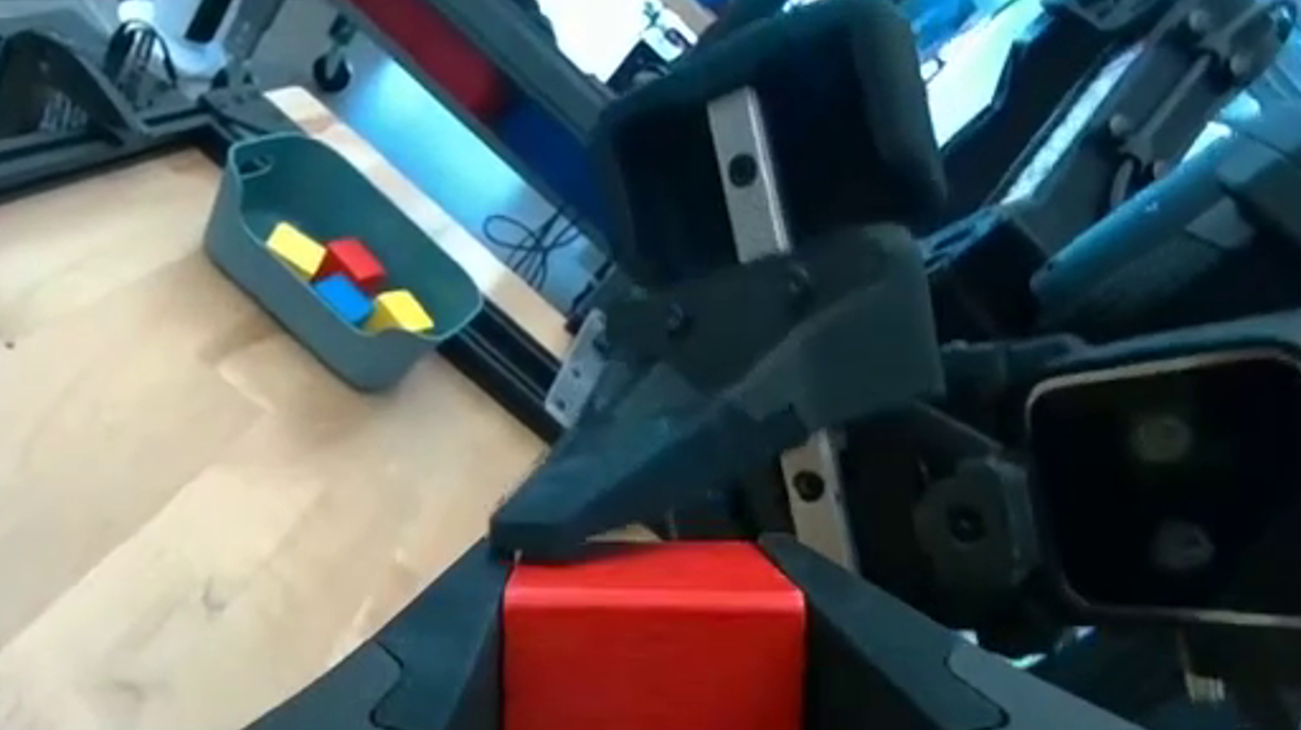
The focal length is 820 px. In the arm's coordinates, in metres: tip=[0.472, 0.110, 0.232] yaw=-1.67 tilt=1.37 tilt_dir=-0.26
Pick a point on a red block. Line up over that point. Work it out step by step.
Red block: at (655, 632)
Spot straight below the gripper: below the image
Error right in the image ≈ -0.012 m
Error up in the image ≈ -0.025 m (measured parallel to the ground, though from here the point appears above the landing spot)
Image right, in the arm's axes = (cos(yaw), sin(yaw)) = (cos(-1.67), sin(-1.67)) = (-0.099, -0.995)
Image up, in the arm's axes = (-sin(yaw), cos(yaw)) = (0.995, -0.099)
Move = error right × image right + error up × image up = -0.012 × (-0.099, -0.995) + (-0.025) × (0.995, -0.099) = (-0.024, 0.014) m
Goal = tip + move = (0.472, 0.110) + (-0.024, 0.014) = (0.448, 0.124) m
Distance to move = √((-0.024)² + 0.014²) = 0.028 m
Lined up before moving (within 0.02 m)? 0.028 ≥ 0.02, so no
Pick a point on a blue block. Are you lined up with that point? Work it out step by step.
Blue block: at (346, 297)
Spot straight below the gripper: below the image
Error right in the image ≈ -0.027 m
Error up in the image ≈ 0.357 m
Image right, in the arm's axes = (cos(yaw), sin(yaw)) = (cos(-1.67), sin(-1.67)) = (-0.099, -0.995)
Image up, in the arm's axes = (-sin(yaw), cos(yaw)) = (0.995, -0.099)
Move = error right × image right + error up × image up = -0.027 × (-0.099, -0.995) + 0.357 × (0.995, -0.099) = (0.358, -0.008) m
Goal = tip + move = (0.472, 0.110) + (0.358, -0.008) = (0.830, 0.102) m
Distance to move = √(0.358² + (-0.008)²) = 0.358 m
Lined up (within 0.02 m)? 0.358 ≥ 0.02, so no
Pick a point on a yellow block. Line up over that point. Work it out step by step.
Yellow block: at (287, 242)
Spot straight below the gripper: below the image
Error right in the image ≈ -0.069 m
Error up in the image ≈ 0.369 m
Image right, in the arm's axes = (cos(yaw), sin(yaw)) = (cos(-1.67), sin(-1.67)) = (-0.099, -0.995)
Image up, in the arm's axes = (-sin(yaw), cos(yaw)) = (0.995, -0.099)
Move = error right × image right + error up × image up = -0.069 × (-0.099, -0.995) + 0.369 × (0.995, -0.099) = (0.374, 0.032) m
Goal = tip + move = (0.472, 0.110) + (0.374, 0.032) = (0.846, 0.142) m
Distance to move = √(0.374² + 0.032²) = 0.375 m
Lined up before moving (within 0.02 m)? 0.375 ≥ 0.02, so no
